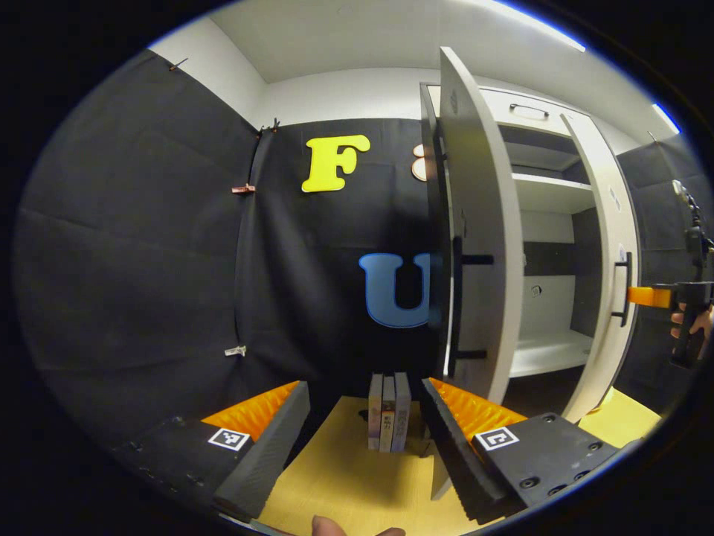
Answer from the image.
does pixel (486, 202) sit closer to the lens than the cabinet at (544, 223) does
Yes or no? yes
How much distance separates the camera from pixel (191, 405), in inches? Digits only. 19.8
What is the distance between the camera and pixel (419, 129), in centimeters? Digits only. 90.1
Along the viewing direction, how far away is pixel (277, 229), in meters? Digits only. 0.925
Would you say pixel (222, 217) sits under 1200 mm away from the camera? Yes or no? yes
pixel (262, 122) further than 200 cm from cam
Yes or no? no
